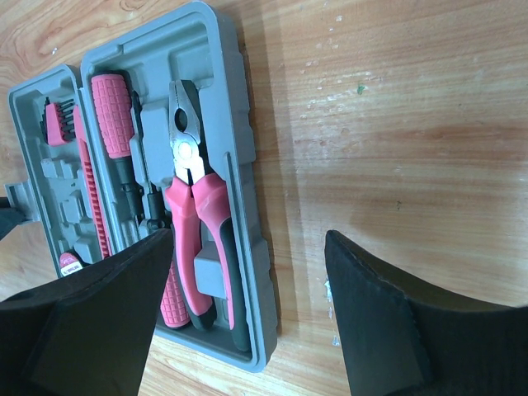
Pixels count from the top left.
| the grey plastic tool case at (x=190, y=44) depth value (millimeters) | 172 |
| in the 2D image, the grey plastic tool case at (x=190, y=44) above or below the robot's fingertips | above |
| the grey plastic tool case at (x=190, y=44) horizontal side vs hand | left |
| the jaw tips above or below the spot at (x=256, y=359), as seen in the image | above |
